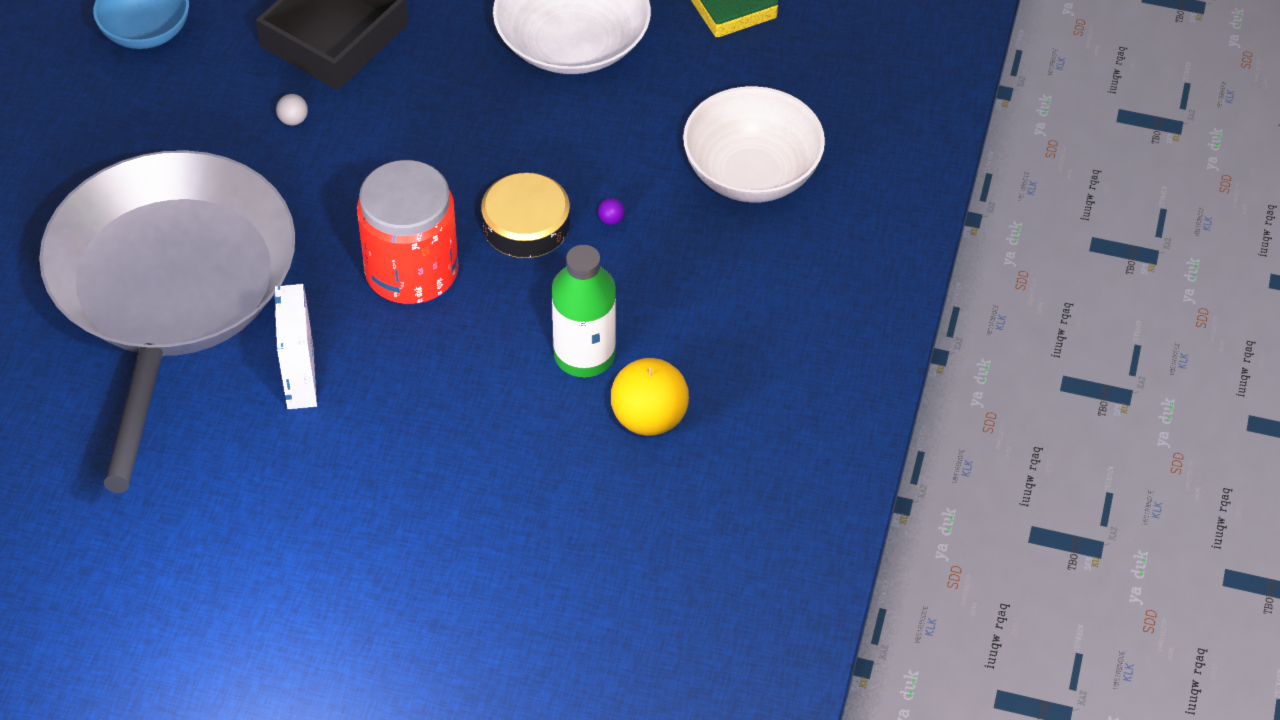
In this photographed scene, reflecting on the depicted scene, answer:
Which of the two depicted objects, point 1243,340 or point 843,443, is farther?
point 1243,340

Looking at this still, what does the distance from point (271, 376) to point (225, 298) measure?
0.10 m

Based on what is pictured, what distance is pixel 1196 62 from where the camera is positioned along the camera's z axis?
12.388ft

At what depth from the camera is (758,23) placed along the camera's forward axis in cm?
271.6

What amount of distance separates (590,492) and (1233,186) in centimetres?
157.7

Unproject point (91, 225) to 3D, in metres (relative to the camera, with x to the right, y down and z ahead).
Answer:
(-0.530, -0.130, 2.534)

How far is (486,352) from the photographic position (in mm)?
2462

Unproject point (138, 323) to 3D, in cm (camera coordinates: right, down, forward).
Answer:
(-47.3, -3.4, 247.4)

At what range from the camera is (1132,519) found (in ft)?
10.84

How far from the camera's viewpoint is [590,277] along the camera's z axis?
7.712 feet

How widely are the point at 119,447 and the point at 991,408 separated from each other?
142.8 centimetres

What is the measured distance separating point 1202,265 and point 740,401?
1.32 m

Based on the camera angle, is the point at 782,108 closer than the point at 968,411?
Yes

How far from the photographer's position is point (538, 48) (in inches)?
105.90

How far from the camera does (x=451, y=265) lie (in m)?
2.48

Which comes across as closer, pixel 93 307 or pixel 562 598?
pixel 562 598

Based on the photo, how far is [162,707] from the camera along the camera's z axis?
7.326 ft

